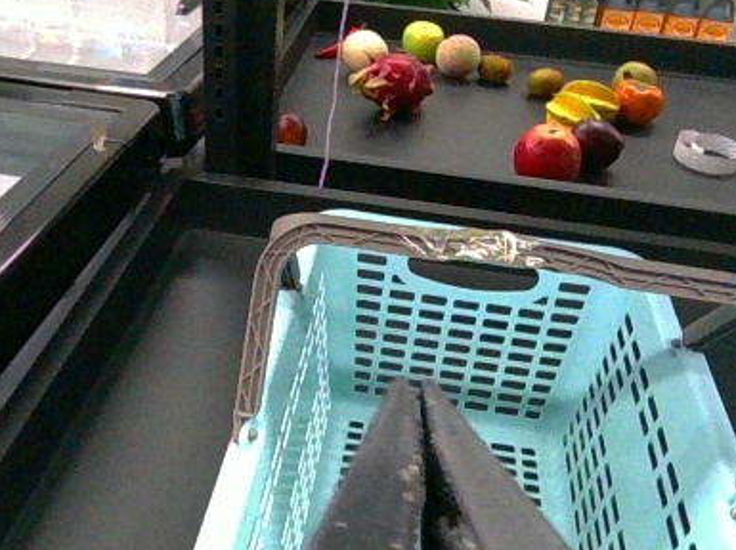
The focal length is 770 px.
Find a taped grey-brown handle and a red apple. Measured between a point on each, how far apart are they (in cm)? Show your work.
Taped grey-brown handle: pixel (497, 247), depth ≈ 39.2 cm
Red apple: pixel (549, 149), depth ≈ 109.8 cm
Gap in the image plane ≈ 27.0 cm
Depth gap = 109.8 - 39.2 = 70.6 cm
Straight-line distance = √(gap in the image plane² + depth gap²) = √(27.0² + 70.6²) = 75.6 cm
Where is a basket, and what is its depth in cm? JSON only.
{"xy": [574, 375], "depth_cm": 66.8}
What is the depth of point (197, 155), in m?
1.010
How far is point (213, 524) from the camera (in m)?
0.384
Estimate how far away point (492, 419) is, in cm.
71.1
